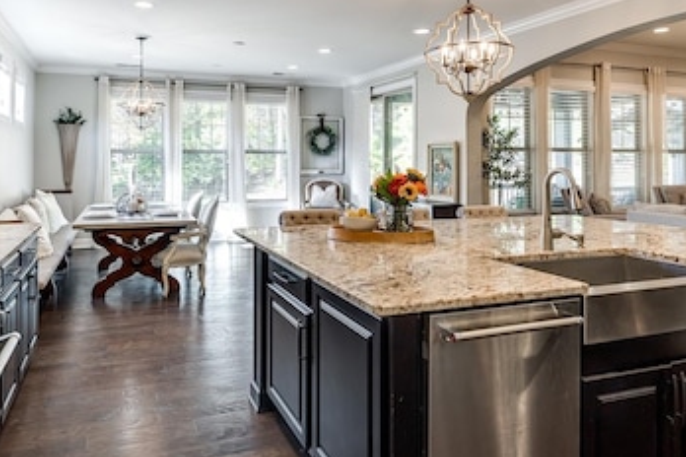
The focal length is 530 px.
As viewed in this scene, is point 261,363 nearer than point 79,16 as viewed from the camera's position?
Yes

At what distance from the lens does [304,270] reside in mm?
2159

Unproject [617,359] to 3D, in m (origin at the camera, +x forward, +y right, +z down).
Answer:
(2.08, 0.97, 0.45)

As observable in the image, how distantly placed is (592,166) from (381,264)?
21.8 feet

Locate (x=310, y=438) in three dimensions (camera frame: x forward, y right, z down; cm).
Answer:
(235, -15, 86)

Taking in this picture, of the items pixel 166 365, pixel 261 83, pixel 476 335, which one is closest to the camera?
pixel 476 335

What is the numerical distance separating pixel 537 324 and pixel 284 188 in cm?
758

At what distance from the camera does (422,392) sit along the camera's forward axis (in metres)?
1.73

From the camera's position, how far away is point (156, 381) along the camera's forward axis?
3290mm

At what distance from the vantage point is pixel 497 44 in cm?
333

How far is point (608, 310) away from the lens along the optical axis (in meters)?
1.99

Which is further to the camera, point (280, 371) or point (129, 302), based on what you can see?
point (129, 302)

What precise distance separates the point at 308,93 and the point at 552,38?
4.88 meters

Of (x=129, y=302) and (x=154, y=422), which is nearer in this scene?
(x=154, y=422)

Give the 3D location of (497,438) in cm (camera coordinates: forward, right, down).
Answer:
(183, 48, 65)

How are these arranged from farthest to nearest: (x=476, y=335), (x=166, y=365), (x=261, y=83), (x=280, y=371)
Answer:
(x=261, y=83) → (x=166, y=365) → (x=280, y=371) → (x=476, y=335)

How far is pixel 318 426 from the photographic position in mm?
2258

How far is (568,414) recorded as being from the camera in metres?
1.94

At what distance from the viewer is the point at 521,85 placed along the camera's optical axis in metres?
7.37

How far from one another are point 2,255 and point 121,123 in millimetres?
6002

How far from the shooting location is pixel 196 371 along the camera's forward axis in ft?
11.3

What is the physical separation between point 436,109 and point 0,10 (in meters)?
5.13

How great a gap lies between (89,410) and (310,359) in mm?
1452
